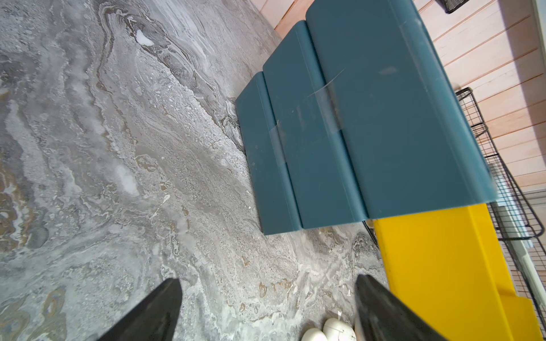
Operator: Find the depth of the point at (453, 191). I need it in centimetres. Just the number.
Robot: 11.6
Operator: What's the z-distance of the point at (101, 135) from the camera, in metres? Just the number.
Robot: 0.189
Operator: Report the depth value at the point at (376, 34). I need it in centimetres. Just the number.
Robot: 14.3
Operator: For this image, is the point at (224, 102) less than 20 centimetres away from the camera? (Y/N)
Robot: N
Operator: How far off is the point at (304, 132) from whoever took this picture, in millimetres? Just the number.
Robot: 199
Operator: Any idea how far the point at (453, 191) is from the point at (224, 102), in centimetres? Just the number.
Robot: 28.1
